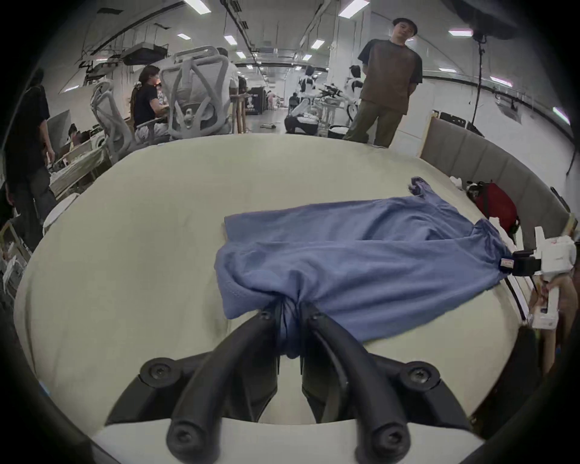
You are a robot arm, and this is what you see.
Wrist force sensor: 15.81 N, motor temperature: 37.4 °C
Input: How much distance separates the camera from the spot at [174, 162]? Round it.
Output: 48 cm
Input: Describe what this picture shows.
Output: A robot gripper holds one part of a blue cloth on a pale table while another gripper holds it at the right, with people and office chairs in the room behind.
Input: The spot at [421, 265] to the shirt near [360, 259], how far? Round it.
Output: 10 cm
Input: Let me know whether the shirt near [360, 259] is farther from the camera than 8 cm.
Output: yes
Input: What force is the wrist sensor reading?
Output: 15.81 N
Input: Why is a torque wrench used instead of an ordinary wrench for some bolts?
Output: It lets you tighten a bolt to a set torque, so it is neither too loose nor too tight.
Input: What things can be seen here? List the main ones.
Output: Blue cloth, pale table, grippers, people, office chairs, red bag, ceiling lights
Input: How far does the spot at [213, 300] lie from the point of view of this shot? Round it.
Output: 17 cm
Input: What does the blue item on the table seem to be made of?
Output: It seems to be made of soft fabric.
